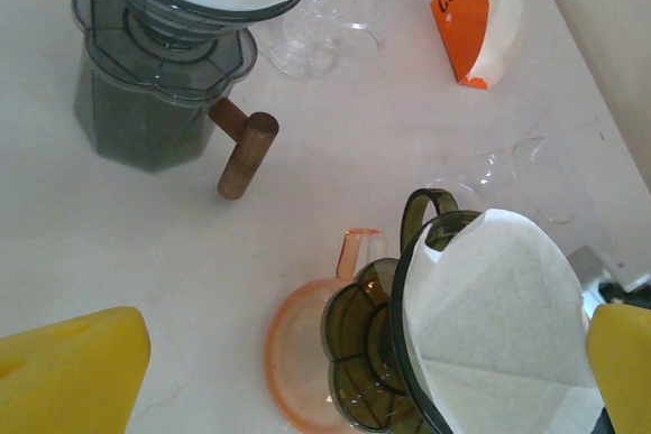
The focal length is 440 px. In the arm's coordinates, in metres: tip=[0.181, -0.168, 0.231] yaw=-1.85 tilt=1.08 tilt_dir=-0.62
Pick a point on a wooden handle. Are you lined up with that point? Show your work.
Wooden handle: pixel (255, 131)
Where the gripper would land, going straight down: (171, 388)
Gap right in the picture ≈ 0.004 m
Gap up in the picture ≈ 0.128 m
Picture right, in the arm's axes = (cos(yaw), sin(yaw)) = (cos(-1.85), sin(-1.85)) = (-0.276, -0.961)
Picture up, in the arm's axes = (-sin(yaw), cos(yaw)) = (0.961, -0.276)
Move = gap right × picture right + gap up × picture up = 0.004 × (-0.276, -0.961) + 0.128 × (0.961, -0.276) = (0.122, -0.039) m
Target = tip + move = (0.181, -0.168) + (0.122, -0.039) = (0.303, -0.207) m
Distance to move = √(0.122² + (-0.039)²) = 0.128 m
Lined up (within 0.02 m)? 0.128 ≥ 0.02, so no
